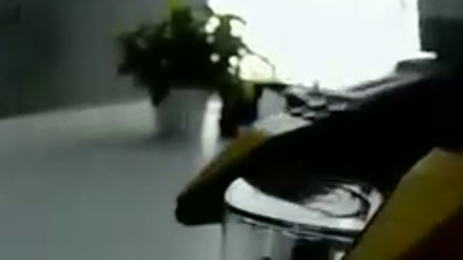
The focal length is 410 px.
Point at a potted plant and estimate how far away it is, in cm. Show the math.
Location: (184, 56)
Endpoints: (148, 93), (239, 31)
Apparent size = √((239 - 148)² + (93 - 31)²) = 110 px
True size ≈ 26.9 cm
Distance from the camera = focal length · true size / apparent size = 410 · 26.9 / 110 = 100.3 cm
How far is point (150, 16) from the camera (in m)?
2.335
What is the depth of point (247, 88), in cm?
102.7
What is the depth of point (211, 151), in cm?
87.9
